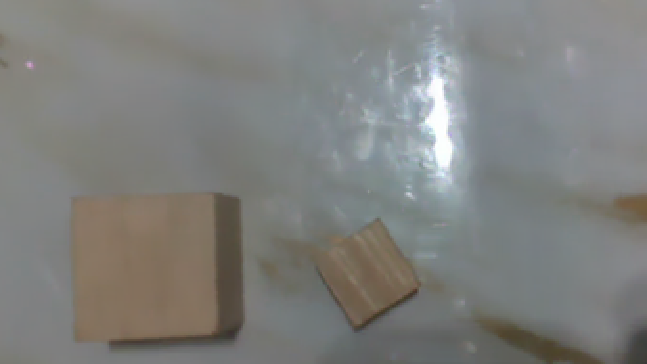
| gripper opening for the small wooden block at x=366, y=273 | 3.1 cm |
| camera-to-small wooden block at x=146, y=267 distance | 29.9 cm |
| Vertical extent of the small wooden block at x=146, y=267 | 4.8 cm |
